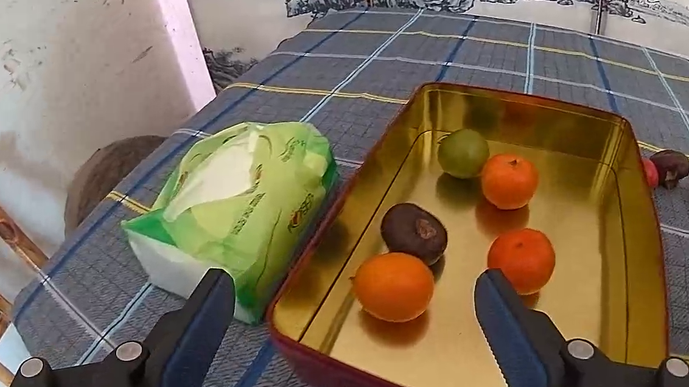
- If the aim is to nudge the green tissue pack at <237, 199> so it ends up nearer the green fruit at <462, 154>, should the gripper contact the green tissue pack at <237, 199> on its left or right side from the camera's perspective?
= left
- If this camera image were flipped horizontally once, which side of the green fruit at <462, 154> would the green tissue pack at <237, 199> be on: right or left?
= right
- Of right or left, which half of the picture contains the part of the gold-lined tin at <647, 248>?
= right
